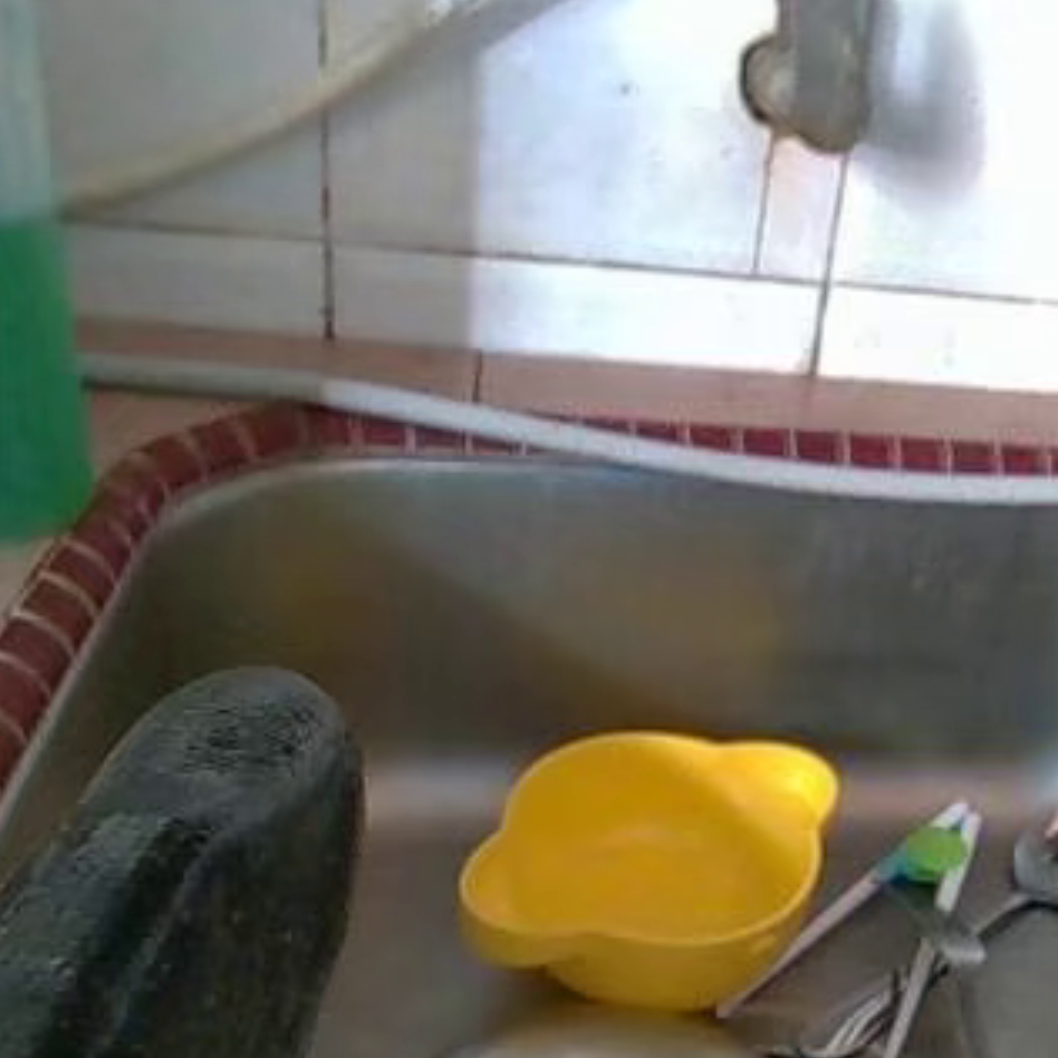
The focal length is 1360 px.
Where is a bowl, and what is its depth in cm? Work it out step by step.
Position in the image: (644, 872)
Endpoints: (487, 841), (811, 891)
Size in the image = sqrt((811 - 487)**2 + (891 - 841)**2) = 328 px
Actual size ~ 10.3 cm
Depth = focal length * actual size / size in the image = 1360 * 10.3 / 328 = 42.7 cm
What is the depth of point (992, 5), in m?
0.474
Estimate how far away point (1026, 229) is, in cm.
51.5
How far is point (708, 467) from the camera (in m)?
0.446
